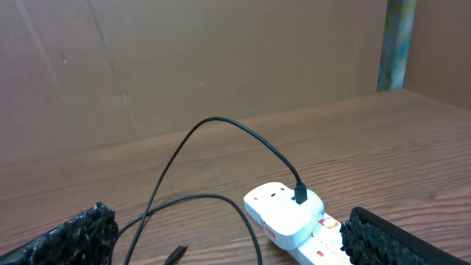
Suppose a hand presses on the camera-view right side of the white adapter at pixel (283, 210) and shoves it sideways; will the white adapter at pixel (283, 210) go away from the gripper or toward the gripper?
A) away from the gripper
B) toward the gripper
B)
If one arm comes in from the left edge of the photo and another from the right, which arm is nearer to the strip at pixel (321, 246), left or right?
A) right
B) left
A)
